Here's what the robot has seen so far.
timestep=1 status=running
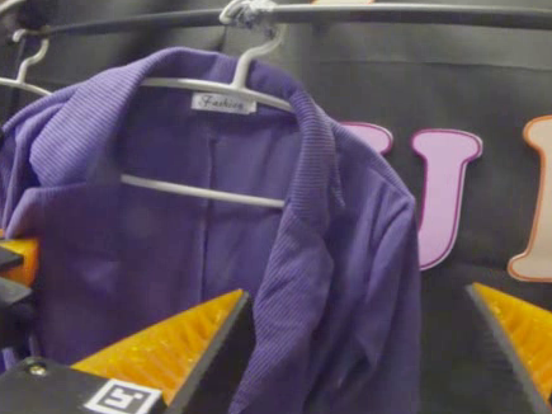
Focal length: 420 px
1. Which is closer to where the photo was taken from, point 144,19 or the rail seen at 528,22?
the rail seen at 528,22
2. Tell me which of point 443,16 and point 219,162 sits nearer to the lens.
point 443,16
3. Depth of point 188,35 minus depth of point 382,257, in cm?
43.6cm
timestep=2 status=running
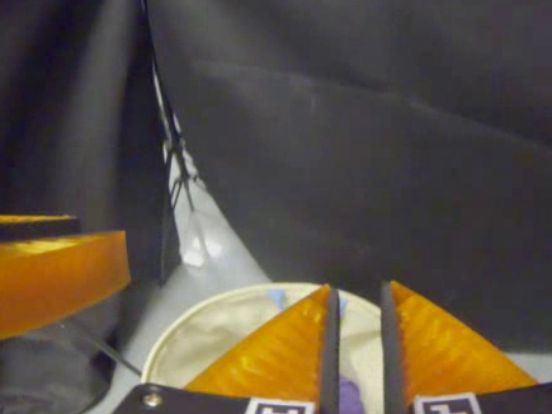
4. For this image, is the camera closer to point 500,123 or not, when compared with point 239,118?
yes
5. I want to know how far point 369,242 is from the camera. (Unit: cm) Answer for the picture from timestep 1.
35.8cm
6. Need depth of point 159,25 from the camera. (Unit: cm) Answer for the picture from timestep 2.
62.4cm
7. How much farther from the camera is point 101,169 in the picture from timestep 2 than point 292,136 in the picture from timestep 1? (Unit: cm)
35.2cm
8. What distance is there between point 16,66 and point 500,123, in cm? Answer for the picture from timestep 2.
71.9cm
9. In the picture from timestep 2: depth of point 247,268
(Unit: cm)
92.6cm
